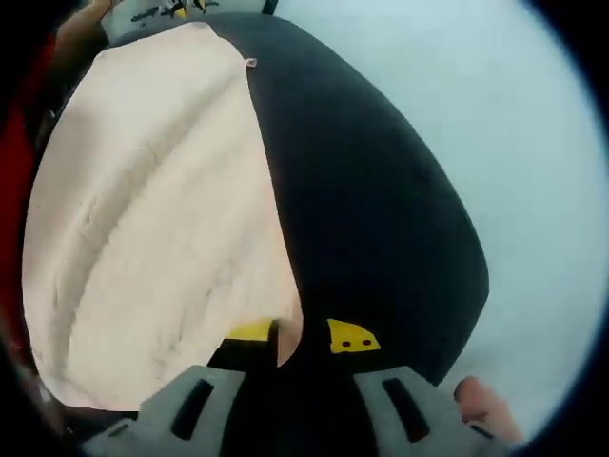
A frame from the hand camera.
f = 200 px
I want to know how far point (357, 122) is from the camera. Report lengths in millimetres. 252 mm
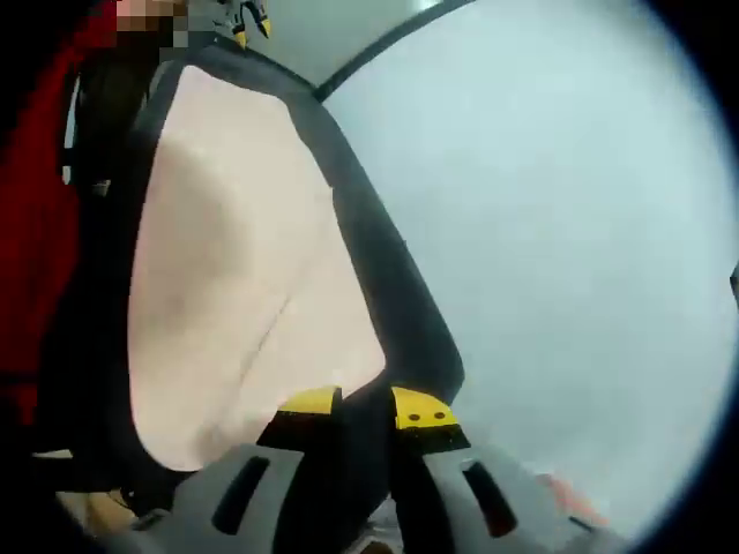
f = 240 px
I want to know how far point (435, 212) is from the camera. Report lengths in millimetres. 662 mm
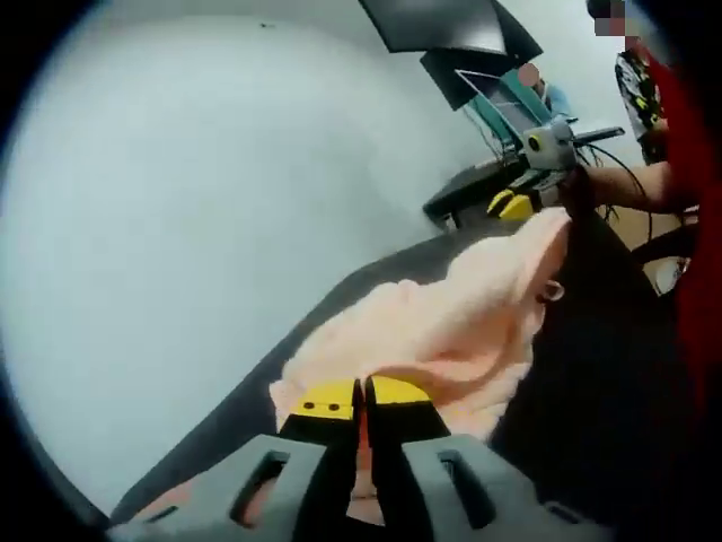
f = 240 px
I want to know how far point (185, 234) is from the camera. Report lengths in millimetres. 446 mm
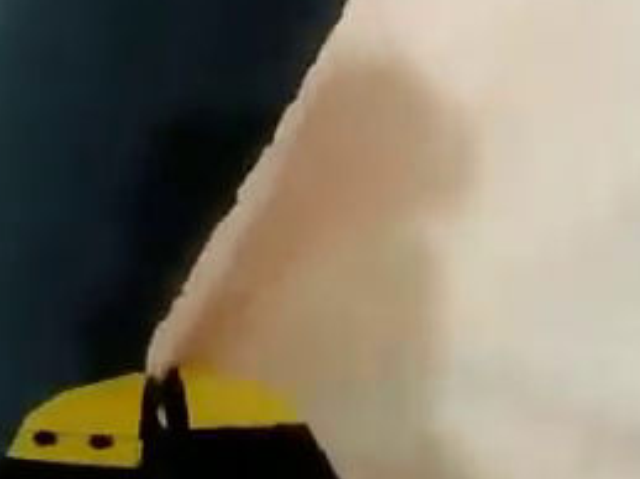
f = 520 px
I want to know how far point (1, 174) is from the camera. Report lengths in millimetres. 248 mm
